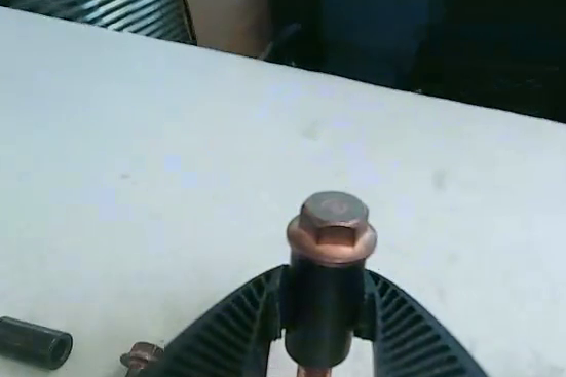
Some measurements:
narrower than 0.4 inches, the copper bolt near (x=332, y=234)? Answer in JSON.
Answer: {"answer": false}
